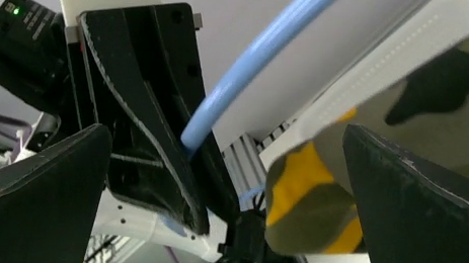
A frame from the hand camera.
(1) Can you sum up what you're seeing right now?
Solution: Between two dark gripper fingers, I see a black and white mechanical assembly, a light blue tube or cable, and a pale item with a camouflage-like pattern in dark green, grey-brown and yellow-orange.
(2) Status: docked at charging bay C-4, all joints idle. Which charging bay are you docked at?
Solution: I'm docked at charging bay C-4.
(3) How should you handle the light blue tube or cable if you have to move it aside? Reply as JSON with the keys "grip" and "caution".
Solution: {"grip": "close gently around it without pinching", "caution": "avoid kinking it or pulling hard, as it may be attached to something"}
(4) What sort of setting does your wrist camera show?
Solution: It looks like an indoor space with robotic equipment and a plain, pale grey surface in the background.
(5) How far is the point at pixel [439, 105] from the end of the gripper fingers (centimeters)?
Solution: roughly 11.2 centimeters
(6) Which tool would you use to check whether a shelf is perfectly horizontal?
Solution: A spirit level
